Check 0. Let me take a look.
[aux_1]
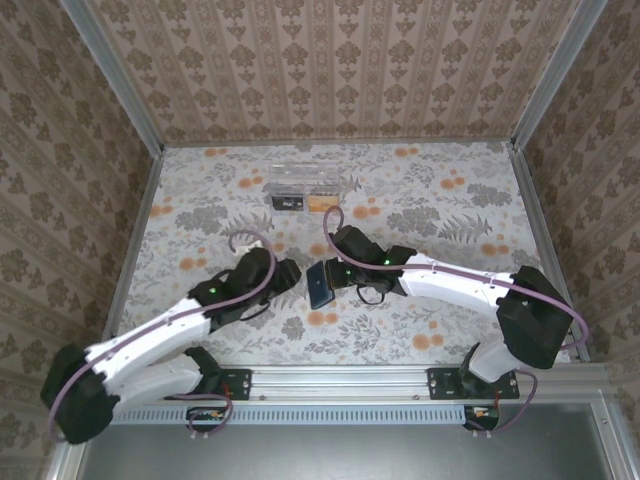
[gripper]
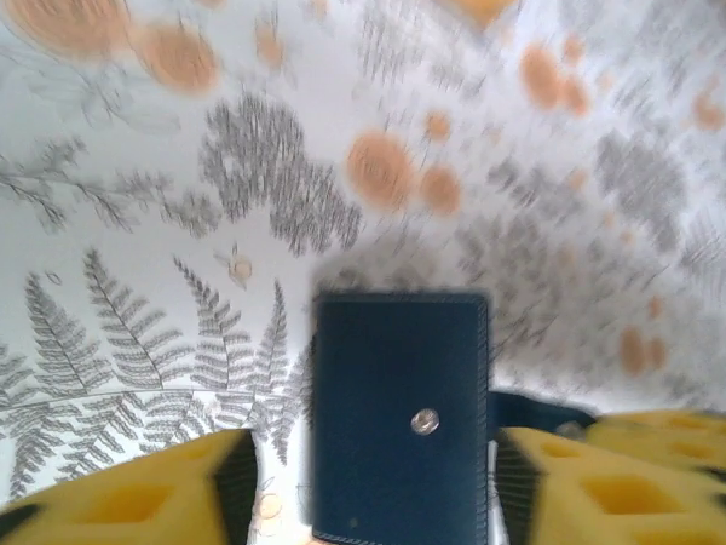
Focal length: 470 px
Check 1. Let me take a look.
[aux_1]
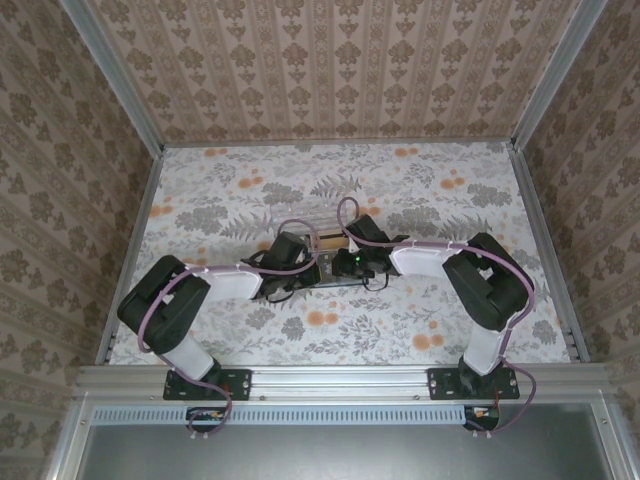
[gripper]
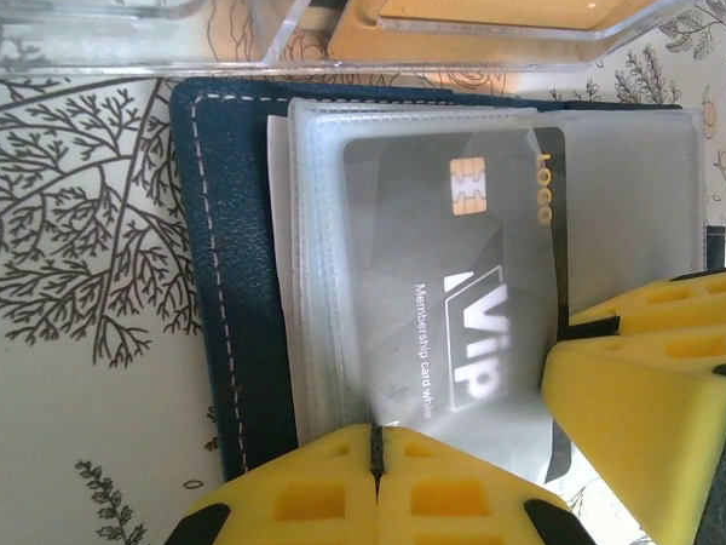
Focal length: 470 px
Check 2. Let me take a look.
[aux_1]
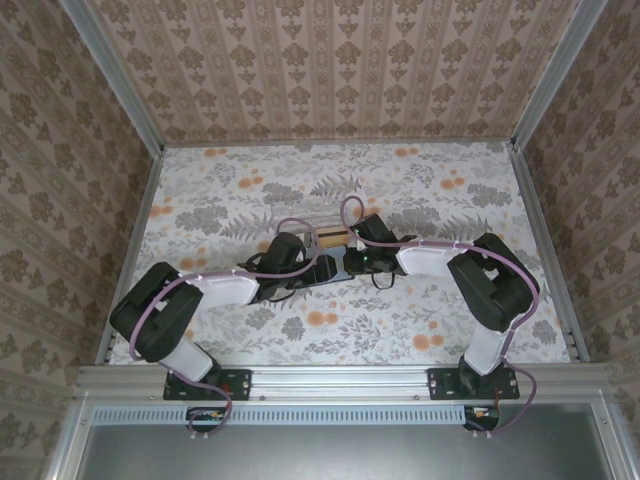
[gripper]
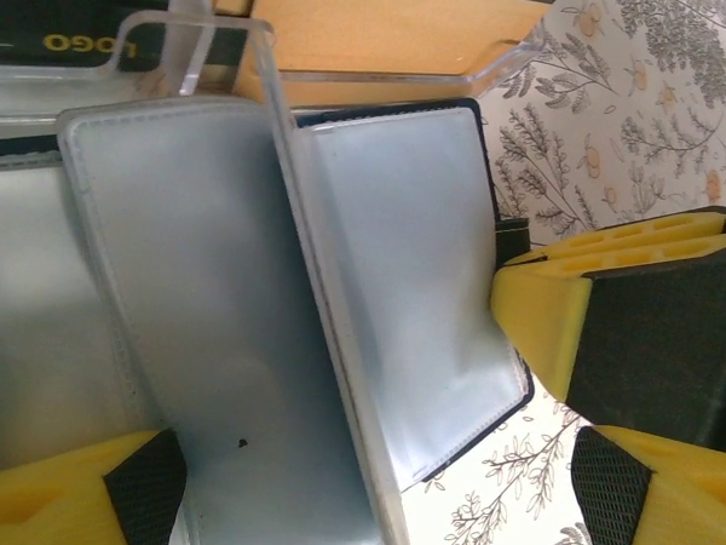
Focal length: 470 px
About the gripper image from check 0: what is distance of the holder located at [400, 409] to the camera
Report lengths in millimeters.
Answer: 190 mm
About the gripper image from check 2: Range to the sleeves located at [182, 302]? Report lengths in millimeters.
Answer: 91 mm
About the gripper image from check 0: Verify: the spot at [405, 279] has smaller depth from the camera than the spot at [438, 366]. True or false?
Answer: false
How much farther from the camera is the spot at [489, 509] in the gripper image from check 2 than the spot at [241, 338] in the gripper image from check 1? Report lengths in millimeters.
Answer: 71 mm
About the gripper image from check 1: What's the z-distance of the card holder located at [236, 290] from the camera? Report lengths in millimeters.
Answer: 81 mm
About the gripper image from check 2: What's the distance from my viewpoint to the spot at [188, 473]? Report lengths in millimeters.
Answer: 93 mm
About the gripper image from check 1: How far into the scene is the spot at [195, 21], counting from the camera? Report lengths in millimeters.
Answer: 81 mm
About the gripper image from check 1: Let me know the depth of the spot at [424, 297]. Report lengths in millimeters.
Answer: 94 mm
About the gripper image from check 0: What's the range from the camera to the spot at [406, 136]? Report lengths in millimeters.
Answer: 261 mm
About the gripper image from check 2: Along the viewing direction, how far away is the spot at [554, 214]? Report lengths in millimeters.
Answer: 183 mm
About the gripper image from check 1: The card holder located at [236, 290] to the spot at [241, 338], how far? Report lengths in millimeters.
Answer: 8 mm
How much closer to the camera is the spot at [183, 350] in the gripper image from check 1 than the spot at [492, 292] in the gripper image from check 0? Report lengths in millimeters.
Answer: 203 mm
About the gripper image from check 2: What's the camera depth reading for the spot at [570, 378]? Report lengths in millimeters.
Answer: 120 mm
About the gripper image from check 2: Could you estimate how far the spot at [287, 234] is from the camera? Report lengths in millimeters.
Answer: 103 mm
